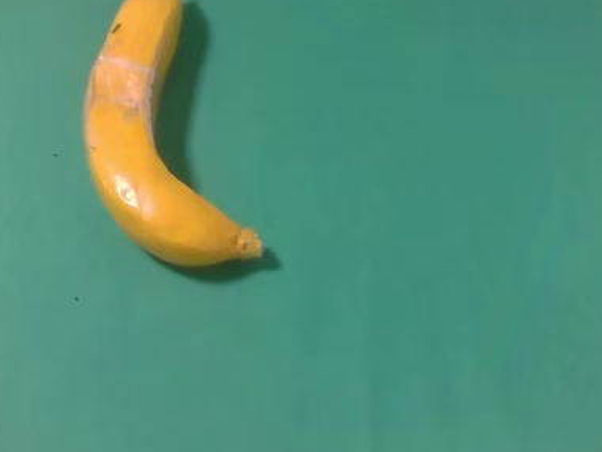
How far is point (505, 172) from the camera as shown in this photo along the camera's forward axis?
1.515 ft

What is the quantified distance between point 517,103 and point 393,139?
0.229 feet

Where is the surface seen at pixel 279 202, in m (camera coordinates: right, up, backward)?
(-0.010, 0.011, -0.451)

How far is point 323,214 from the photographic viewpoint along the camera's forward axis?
0.446 metres

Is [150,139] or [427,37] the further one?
[427,37]

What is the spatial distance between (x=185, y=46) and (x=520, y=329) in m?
0.236

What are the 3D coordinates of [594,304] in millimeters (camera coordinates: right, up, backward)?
(126, -33, -416)

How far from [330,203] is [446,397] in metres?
0.109

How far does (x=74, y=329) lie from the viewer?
0.410 m

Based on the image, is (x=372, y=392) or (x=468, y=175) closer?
(x=372, y=392)

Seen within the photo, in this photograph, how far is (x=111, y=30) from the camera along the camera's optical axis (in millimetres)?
482

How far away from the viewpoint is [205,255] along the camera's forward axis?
0.410 meters

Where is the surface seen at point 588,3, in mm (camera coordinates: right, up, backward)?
(161, 125, -537)

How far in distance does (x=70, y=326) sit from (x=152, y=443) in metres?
0.066

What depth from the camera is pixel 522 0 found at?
0.538m

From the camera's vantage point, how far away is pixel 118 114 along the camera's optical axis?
441 millimetres

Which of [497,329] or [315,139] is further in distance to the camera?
[315,139]

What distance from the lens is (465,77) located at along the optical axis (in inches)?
19.75

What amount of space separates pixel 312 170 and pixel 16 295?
147 mm

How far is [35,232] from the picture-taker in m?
0.442

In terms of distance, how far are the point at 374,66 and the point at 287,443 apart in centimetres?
21.6
